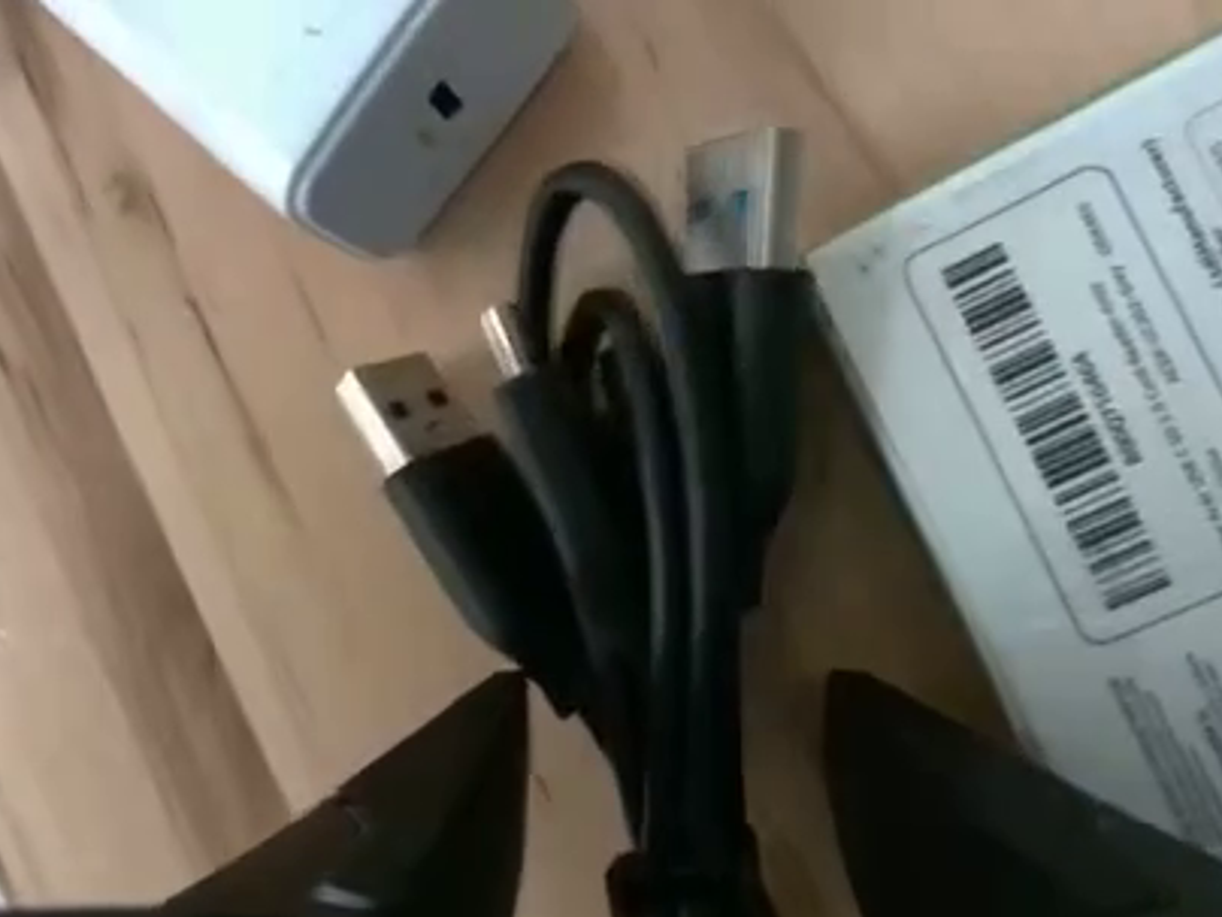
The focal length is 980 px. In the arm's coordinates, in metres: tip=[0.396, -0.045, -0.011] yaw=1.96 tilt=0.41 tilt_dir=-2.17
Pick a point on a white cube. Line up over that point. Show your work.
White cube: pixel (361, 110)
Where the gripper would land: (699, 723)
Gap right in the image ≈ -0.028 m
Gap up in the image ≈ 0.061 m
Image right, in the arm's axes = (cos(yaw), sin(yaw)) = (cos(1.96), sin(1.96)) = (-0.379, 0.925)
Image up, in the arm's axes = (-sin(yaw), cos(yaw)) = (-0.925, -0.379)
Move = gap right × image right + gap up × image up = -0.028 × (-0.379, 0.925) + 0.061 × (-0.925, -0.379) = (-0.046, -0.049) m
Target = tip + move = (0.396, -0.045) + (-0.046, -0.049) = (0.350, -0.094) m
Distance to move = √((-0.046)² + (-0.049)²) = 0.067 m
Lined up before the move (within 0.02 m)? 0.067 ≥ 0.02, so no
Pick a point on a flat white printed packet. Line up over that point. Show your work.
Flat white printed packet: pixel (1208, 455)
Where the gripper would land: (699, 723)
Gap right in the image ≈ 0.047 m
Gap up in the image ≈ 0.028 m
Image right, in the arm's axes = (cos(yaw), sin(yaw)) = (cos(1.96), sin(1.96)) = (-0.379, 0.925)
Image up, in the arm's axes = (-sin(yaw), cos(yaw)) = (-0.925, -0.379)
Move = gap right × image right + gap up × image up = 0.047 × (-0.379, 0.925) + 0.028 × (-0.925, -0.379) = (-0.044, 0.033) m
Target = tip + move = (0.396, -0.045) + (-0.044, 0.033) = (0.352, -0.012) m
Distance to move = √((-0.044)² + 0.033²) = 0.055 m
Lined up before the move (within 0.02 m)? 0.055 ≥ 0.02, so no
